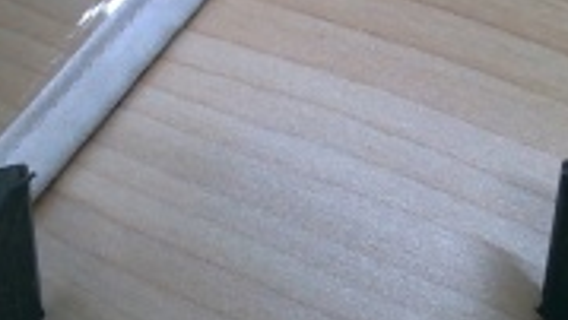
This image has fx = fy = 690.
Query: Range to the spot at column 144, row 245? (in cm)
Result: Approximately 10.8 centimetres
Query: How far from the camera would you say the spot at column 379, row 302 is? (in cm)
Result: Approximately 10.6 centimetres
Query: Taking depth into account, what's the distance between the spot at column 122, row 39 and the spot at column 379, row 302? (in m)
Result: Approximately 0.066 metres
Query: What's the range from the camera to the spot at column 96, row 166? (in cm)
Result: Approximately 11.4 centimetres
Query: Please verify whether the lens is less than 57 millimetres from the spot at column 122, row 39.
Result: Nope
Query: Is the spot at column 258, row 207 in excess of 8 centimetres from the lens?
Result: Yep
